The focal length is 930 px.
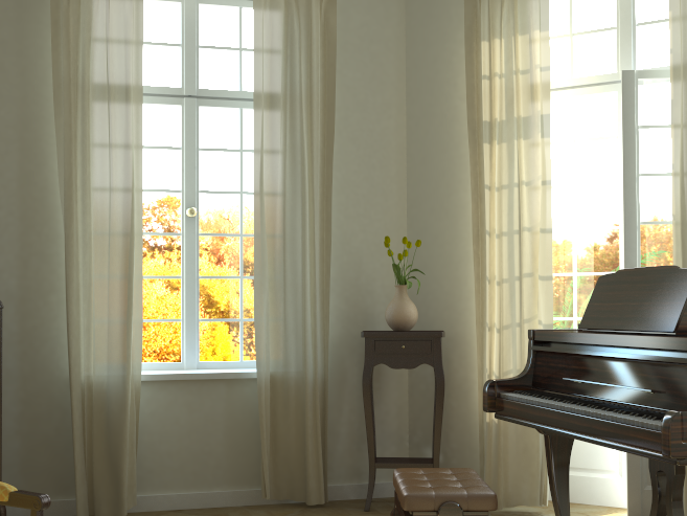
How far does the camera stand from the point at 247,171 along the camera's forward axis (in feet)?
20.9

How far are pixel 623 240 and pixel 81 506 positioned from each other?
142 inches

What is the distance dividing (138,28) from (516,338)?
3.02m

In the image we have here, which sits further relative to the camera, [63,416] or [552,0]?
[552,0]

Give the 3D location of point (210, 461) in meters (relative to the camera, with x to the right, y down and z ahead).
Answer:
(-0.85, 1.30, 5.88)

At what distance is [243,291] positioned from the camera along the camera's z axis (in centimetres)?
631

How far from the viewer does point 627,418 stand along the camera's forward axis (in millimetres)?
3512

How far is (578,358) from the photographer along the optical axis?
4.23 m

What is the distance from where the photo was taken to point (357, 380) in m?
6.18

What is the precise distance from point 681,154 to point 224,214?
291cm

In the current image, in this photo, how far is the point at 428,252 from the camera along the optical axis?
20.5 feet

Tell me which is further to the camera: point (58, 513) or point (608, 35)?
point (608, 35)

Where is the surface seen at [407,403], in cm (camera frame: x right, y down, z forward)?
(43, 98, 627)

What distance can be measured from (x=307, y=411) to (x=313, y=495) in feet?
1.75

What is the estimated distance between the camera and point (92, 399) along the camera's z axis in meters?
5.59

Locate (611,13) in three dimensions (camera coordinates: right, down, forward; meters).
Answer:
(1.72, -1.57, 6.06)

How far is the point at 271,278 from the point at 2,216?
1696 millimetres

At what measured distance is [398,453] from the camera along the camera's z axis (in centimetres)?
623

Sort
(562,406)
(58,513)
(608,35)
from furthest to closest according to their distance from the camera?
(608,35), (58,513), (562,406)

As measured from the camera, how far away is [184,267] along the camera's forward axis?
620 cm

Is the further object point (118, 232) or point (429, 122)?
point (429, 122)

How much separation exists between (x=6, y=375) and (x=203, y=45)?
2.54 metres

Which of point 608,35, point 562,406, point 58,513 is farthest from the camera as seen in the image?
point 608,35
